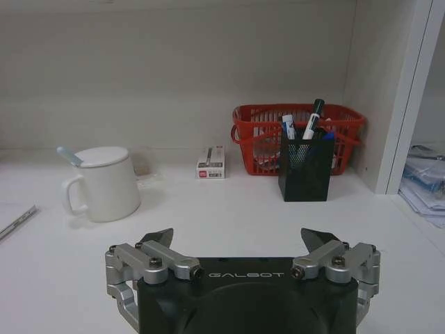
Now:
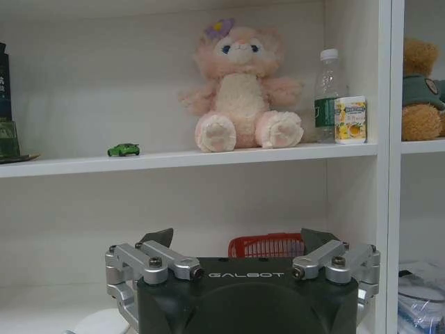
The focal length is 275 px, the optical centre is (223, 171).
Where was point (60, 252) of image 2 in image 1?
[65, 115]
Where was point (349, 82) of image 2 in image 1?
out of view
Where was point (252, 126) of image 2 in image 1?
out of view
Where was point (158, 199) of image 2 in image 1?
[162, 59]
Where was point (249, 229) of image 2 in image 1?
[258, 98]
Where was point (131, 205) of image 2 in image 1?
[133, 66]
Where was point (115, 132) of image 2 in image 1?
out of view
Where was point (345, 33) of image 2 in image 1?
out of view
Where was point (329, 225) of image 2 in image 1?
[345, 96]
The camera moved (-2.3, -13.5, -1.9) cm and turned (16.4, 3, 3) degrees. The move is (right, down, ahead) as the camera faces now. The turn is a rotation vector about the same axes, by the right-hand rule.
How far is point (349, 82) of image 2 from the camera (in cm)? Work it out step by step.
Match in image 1: out of view, so can't triangulate
Depth by eye ≈ 52.8 cm
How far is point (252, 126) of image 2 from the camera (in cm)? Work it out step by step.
Match in image 1: out of view, so can't triangulate
Depth by eye ≈ 52.4 cm
